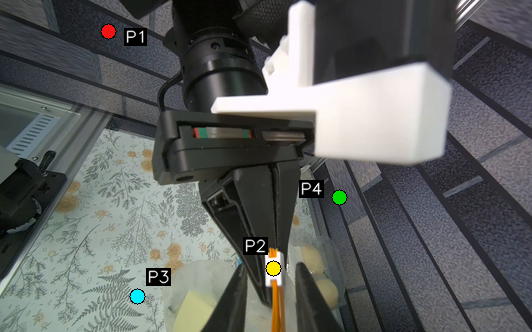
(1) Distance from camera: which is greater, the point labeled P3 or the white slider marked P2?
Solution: the point labeled P3
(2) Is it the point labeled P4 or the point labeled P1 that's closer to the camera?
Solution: the point labeled P1
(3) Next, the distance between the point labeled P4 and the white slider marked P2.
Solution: 64.7 centimetres
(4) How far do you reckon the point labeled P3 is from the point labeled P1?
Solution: 53.0 centimetres
